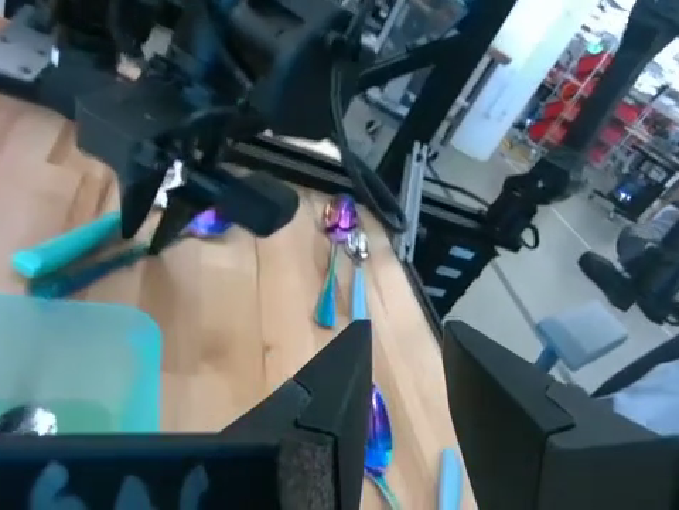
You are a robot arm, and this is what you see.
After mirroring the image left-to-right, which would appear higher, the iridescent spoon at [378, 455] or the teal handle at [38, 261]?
the teal handle

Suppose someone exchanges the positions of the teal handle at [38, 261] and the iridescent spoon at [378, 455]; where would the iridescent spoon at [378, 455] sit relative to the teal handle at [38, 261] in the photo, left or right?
left

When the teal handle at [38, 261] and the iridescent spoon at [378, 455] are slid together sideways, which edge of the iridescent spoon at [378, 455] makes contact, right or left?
left

